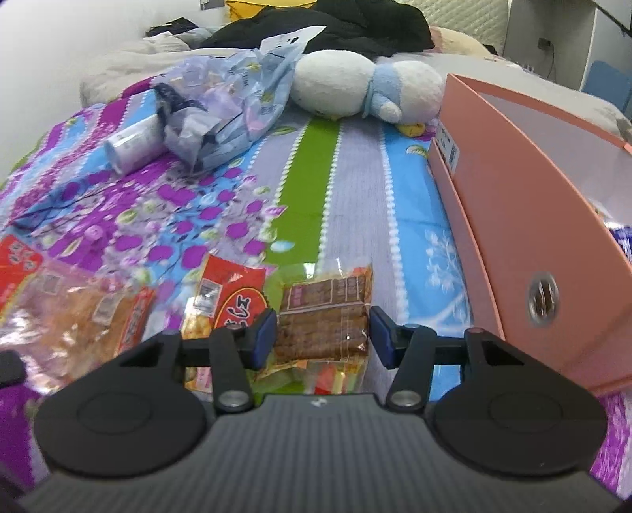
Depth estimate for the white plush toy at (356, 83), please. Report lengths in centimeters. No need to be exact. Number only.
35

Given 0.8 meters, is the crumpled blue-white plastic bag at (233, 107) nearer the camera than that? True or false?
True.

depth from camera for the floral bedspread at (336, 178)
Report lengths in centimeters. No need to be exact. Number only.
30

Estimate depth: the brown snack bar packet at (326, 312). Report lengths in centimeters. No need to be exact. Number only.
14

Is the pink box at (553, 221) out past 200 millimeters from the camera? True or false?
False.

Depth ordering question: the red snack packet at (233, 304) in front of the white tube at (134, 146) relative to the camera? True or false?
True.

